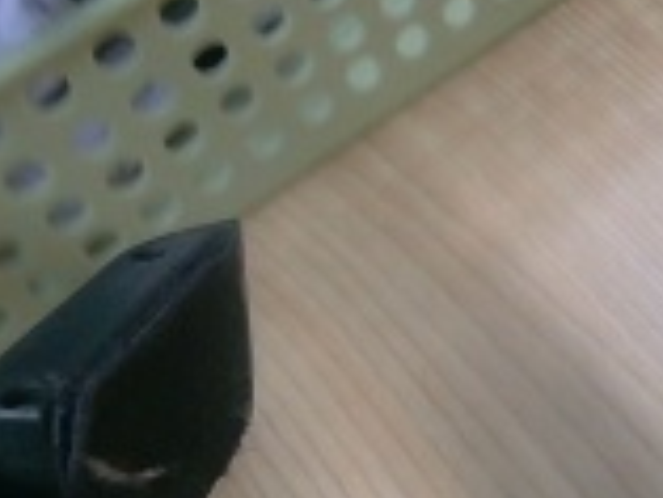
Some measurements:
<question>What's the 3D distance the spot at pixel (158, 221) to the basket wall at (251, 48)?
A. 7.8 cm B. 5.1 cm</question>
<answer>B. 5.1 cm</answer>
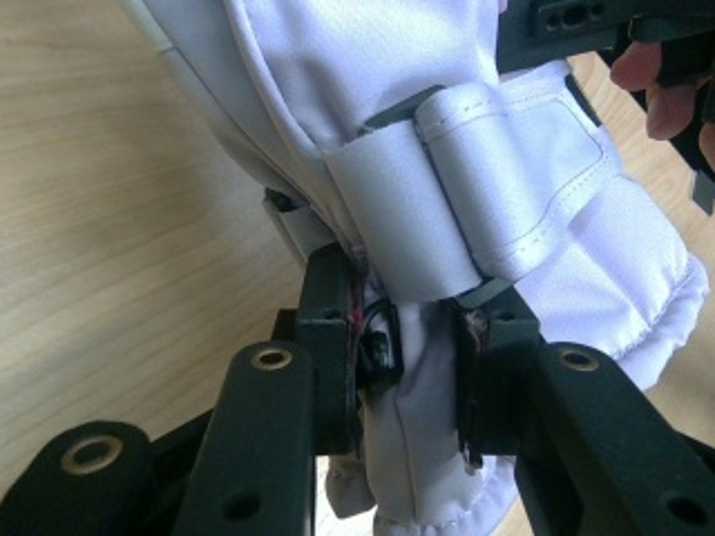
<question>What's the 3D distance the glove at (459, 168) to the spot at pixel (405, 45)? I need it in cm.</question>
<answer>2.3 cm</answer>
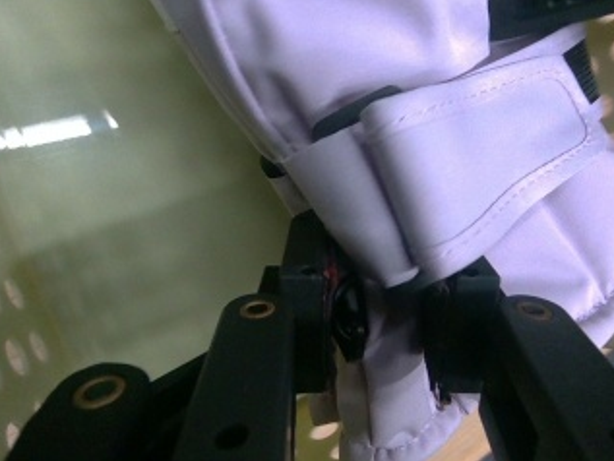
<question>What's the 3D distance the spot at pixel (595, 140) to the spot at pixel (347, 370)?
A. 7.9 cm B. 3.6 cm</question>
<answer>A. 7.9 cm</answer>
